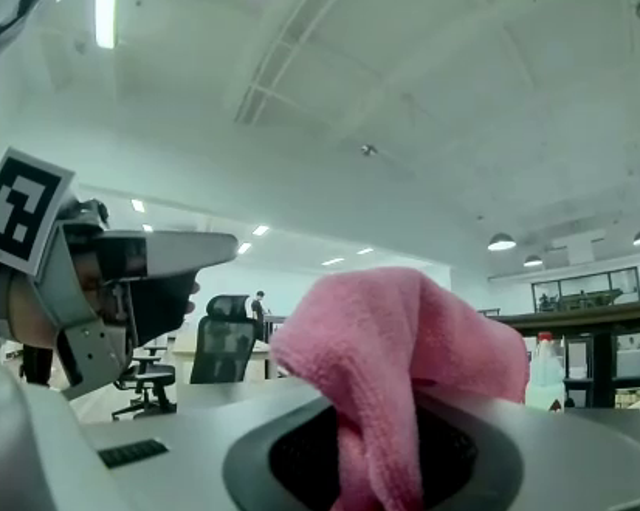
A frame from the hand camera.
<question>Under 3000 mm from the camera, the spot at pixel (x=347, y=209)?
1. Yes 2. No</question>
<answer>2. No</answer>
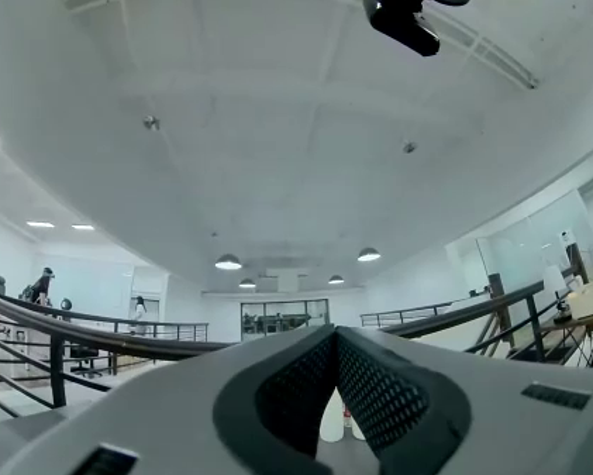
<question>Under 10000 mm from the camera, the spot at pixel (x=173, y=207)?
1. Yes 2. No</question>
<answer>1. Yes</answer>
